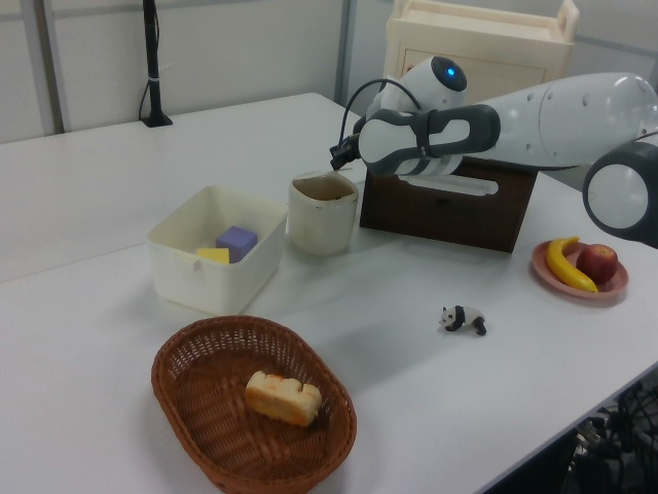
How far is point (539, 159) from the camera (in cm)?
79.2
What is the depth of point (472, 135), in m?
0.813
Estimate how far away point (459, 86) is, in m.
0.969
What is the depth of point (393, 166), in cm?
93.4
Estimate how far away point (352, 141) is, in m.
1.146
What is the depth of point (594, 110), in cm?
70.8
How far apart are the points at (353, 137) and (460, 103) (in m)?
0.230
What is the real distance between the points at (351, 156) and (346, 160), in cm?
1.7
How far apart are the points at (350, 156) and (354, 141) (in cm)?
6.7
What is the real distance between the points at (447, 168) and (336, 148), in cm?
25.6
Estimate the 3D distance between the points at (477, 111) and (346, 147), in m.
0.385
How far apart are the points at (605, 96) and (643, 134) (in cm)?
5.9
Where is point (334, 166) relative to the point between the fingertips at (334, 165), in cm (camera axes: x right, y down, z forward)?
0.0, 0.5, -2.1
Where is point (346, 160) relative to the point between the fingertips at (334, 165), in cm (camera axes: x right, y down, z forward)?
2.3, -0.2, -6.1
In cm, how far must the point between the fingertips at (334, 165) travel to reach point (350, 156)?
7.1
